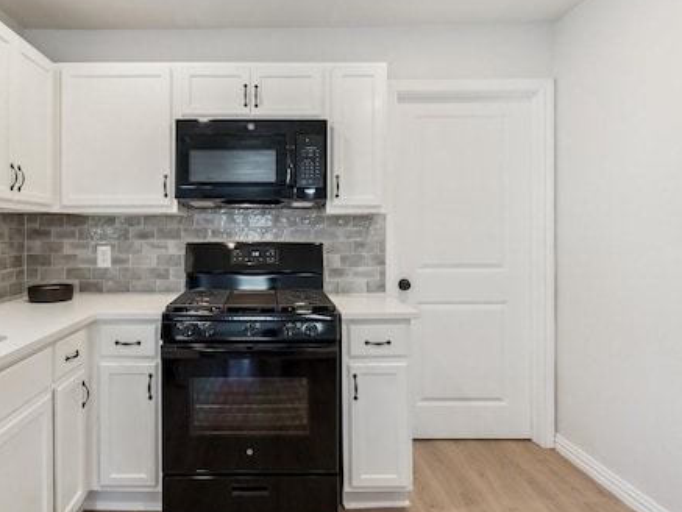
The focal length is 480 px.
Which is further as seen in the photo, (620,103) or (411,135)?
(411,135)

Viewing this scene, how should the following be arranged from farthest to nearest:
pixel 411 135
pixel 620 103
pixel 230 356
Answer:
pixel 411 135
pixel 620 103
pixel 230 356

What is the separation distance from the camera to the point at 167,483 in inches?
81.1

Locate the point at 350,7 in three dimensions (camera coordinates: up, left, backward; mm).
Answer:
(1348, -45, -2574)

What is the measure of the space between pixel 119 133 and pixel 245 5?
960mm

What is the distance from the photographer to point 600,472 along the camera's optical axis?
8.62 feet

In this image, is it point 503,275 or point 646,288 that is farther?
point 503,275

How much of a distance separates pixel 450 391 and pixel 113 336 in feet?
6.56

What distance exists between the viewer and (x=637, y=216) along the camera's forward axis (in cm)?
233

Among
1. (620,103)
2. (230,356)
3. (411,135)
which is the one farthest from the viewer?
(411,135)

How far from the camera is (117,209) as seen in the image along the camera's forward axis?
245 centimetres

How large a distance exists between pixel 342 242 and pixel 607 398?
5.14 feet

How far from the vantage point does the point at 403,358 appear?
2.25 metres

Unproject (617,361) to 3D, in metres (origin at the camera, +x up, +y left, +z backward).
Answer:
(-0.51, -1.33, -2.50)

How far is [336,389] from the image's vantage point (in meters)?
2.13

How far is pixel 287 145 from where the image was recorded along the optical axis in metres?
2.41

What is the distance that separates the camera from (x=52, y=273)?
270 centimetres

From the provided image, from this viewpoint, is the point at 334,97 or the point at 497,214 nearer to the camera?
the point at 334,97

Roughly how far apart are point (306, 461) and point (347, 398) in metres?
0.32

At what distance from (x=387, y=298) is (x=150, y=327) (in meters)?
1.26

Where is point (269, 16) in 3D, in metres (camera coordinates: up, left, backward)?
(1.35, 0.41, -2.64)

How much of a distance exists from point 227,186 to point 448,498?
6.14 feet

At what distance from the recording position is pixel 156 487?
2144 mm
